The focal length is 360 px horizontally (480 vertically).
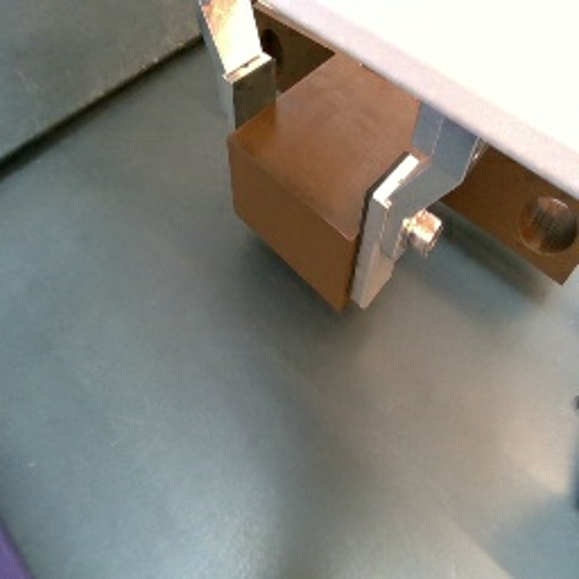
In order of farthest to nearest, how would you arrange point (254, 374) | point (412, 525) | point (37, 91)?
point (37, 91) > point (254, 374) > point (412, 525)

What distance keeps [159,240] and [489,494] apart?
156 mm

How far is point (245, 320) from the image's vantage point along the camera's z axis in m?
0.150

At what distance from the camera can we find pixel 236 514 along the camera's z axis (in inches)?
4.53

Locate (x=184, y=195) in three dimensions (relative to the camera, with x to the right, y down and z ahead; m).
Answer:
(-0.051, -0.038, 0.185)

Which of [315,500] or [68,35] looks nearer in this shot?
[315,500]

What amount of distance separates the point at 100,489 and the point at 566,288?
201 mm

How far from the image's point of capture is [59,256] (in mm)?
165

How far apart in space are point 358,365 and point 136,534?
8.9cm

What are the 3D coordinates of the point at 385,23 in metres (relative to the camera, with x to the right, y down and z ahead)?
(0.020, -0.040, 0.069)

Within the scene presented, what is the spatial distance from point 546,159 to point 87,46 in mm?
239

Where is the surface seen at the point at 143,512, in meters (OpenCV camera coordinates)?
(-0.046, 0.054, 0.115)

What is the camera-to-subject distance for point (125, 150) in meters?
0.202

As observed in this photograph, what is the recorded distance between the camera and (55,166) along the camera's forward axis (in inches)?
7.70

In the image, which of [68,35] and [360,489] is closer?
[360,489]

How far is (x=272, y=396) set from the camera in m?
0.134

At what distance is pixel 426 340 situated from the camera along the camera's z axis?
14.6cm

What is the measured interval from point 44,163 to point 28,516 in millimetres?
146

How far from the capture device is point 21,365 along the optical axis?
0.139 meters

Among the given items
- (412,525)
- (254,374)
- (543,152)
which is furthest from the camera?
(254,374)

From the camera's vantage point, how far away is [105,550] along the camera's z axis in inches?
4.32

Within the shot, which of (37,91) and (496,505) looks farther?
(37,91)
